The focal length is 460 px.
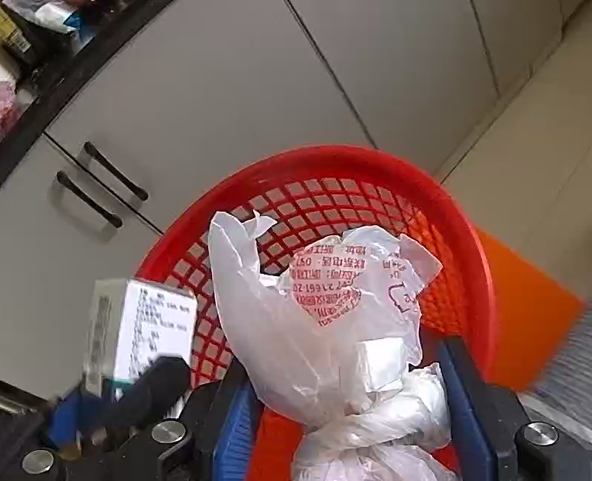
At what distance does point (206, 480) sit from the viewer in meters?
0.073

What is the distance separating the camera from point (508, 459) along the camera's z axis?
0.068m

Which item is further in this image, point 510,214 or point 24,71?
point 510,214

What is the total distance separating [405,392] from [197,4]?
23.85 inches

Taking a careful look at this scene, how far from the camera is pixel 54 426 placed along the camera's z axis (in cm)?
16.5

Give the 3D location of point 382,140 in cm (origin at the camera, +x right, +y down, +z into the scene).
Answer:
(17.3, -20.0, 88.6)

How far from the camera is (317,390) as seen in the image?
98 mm

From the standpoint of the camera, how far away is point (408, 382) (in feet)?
0.331

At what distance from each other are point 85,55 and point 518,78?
1.046 m

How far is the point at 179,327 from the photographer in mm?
179

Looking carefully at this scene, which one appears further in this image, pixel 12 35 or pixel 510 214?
pixel 510 214

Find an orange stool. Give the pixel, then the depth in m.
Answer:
(526,300), 0.294 m

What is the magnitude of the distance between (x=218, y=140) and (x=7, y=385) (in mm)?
564

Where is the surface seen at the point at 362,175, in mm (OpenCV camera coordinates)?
(33, -33, 223)

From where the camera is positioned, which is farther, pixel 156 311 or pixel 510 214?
pixel 510 214

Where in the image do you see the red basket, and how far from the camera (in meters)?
[356, 189], 0.236 meters

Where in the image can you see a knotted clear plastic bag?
(356, 382)

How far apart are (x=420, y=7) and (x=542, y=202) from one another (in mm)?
503

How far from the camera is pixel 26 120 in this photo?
499 millimetres

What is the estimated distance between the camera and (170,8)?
0.540 m
